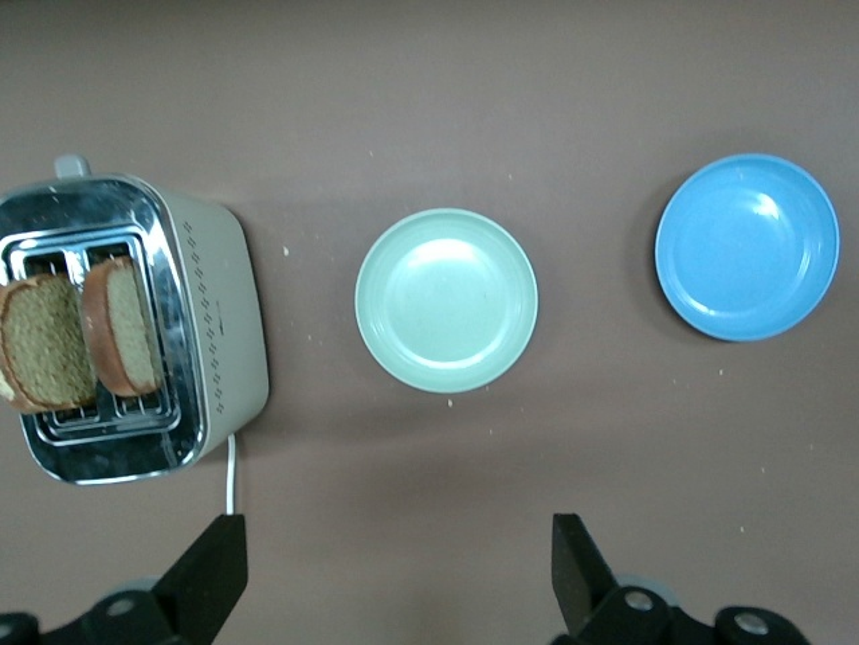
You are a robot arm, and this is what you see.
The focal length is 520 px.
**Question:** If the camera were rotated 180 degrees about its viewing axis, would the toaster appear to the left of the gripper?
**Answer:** No

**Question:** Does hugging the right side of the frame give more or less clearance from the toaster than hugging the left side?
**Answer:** More

